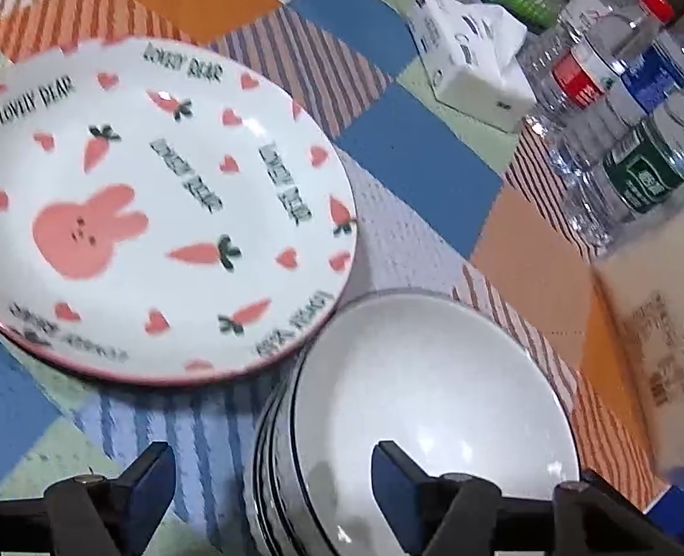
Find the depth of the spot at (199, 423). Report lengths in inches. 9.1
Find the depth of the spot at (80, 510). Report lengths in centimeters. 7.8
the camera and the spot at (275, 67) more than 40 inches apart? No
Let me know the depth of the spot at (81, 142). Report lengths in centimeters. 24.9
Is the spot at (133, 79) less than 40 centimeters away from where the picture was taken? Yes
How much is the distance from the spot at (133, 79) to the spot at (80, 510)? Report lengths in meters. 0.258
